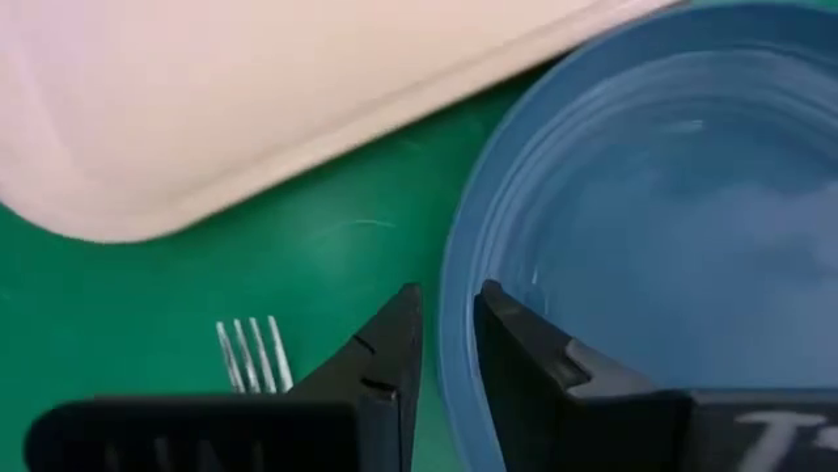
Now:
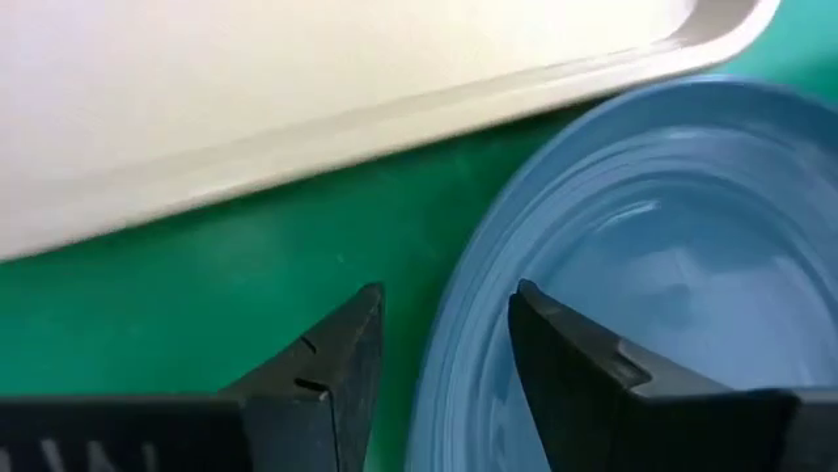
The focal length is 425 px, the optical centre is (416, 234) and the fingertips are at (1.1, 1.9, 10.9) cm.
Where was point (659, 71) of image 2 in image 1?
[631, 14]
